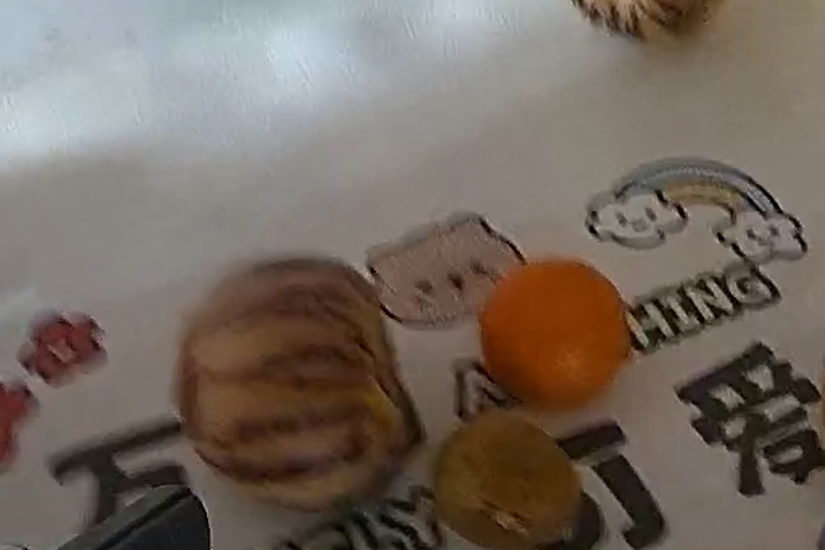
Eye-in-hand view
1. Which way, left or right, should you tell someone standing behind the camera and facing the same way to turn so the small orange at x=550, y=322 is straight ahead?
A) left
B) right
B) right
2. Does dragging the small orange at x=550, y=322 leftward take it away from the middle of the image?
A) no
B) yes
A) no
